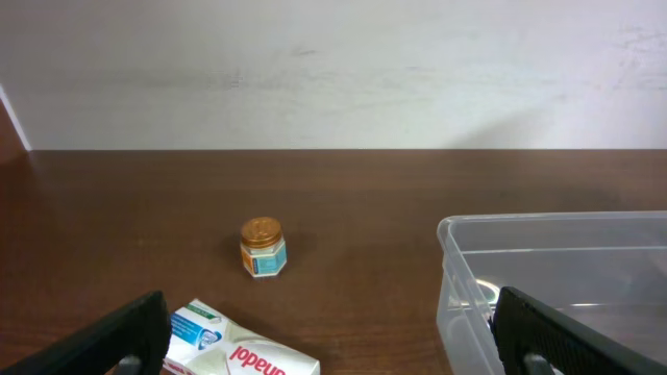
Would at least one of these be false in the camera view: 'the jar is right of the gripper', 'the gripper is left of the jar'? yes
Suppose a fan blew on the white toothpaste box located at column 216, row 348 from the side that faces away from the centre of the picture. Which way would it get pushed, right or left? right
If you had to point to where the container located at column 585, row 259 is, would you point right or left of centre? right
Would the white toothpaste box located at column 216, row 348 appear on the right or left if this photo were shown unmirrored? left
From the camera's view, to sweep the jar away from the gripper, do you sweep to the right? no
